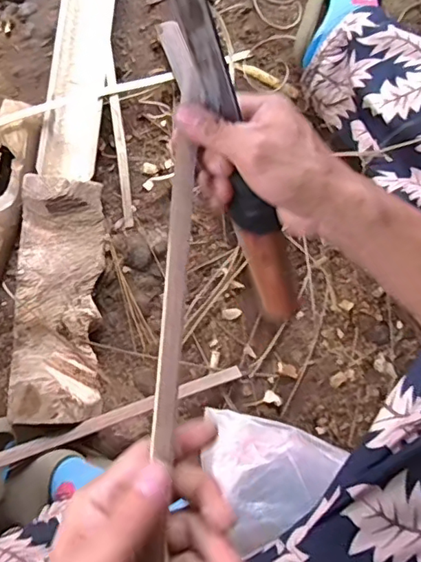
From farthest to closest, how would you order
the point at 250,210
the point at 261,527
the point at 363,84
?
the point at 363,84, the point at 261,527, the point at 250,210

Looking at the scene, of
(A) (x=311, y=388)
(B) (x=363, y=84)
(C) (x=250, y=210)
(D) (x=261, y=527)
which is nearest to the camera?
(C) (x=250, y=210)

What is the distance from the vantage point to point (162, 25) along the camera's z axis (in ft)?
2.422

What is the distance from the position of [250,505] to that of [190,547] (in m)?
0.265

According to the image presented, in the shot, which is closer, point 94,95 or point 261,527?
point 261,527

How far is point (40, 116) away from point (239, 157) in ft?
1.464

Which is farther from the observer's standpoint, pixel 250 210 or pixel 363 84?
pixel 363 84

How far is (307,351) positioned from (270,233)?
0.378 m

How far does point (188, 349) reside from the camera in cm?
71.2

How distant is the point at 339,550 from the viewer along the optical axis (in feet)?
1.526

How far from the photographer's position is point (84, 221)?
2.196 feet

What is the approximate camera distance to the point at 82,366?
659 mm

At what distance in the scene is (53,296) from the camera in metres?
0.647

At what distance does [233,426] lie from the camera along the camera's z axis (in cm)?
60.8

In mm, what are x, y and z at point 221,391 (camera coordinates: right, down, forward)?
(10, 130, 711)

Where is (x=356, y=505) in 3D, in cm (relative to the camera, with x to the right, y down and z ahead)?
(10.7, 16.5, 47.1)

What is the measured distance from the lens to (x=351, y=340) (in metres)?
0.746

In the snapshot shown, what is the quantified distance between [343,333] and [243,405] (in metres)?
0.159

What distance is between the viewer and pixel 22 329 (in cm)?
64.2

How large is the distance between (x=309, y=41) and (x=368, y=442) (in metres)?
0.526

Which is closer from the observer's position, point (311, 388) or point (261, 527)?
point (261, 527)

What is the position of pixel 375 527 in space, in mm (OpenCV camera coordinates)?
(118, 177, 466)

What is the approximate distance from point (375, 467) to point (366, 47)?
1.565 feet
